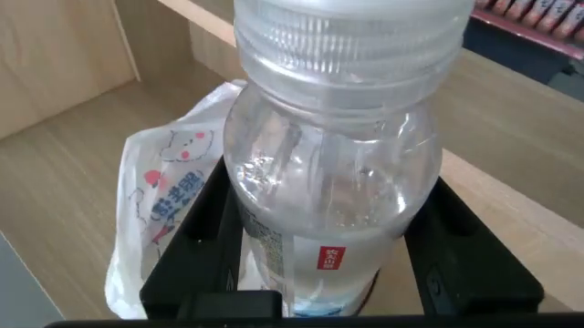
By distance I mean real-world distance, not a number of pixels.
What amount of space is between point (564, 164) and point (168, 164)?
1.695 ft

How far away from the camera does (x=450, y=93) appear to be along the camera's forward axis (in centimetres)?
32.6

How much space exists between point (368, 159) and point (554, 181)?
0.951ft

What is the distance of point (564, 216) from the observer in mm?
242

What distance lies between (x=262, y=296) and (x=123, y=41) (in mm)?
665

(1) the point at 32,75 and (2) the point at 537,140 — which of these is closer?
(2) the point at 537,140

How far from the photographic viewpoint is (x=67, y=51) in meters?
0.521

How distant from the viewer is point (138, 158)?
1.426 feet

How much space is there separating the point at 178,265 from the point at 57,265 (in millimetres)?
461

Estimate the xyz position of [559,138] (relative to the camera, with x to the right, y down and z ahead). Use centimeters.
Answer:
(27.8, -2.5, 30.8)

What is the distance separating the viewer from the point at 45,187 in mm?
474

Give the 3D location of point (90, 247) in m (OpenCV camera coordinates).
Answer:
(-0.289, 0.122, 0.427)

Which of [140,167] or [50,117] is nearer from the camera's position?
[140,167]

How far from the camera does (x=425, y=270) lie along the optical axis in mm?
90

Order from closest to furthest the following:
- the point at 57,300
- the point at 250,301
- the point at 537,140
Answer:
the point at 250,301, the point at 537,140, the point at 57,300

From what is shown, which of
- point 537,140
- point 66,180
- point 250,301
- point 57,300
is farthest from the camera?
point 66,180

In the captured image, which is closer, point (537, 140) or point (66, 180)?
point (537, 140)

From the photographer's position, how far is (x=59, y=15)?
481 mm

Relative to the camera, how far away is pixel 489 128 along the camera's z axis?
11.80 inches

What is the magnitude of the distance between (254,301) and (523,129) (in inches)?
13.93

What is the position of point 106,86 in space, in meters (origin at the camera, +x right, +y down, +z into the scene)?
(-0.380, -0.157, 0.609)

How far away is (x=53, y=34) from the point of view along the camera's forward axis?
1.605 ft

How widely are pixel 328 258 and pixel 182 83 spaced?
654mm
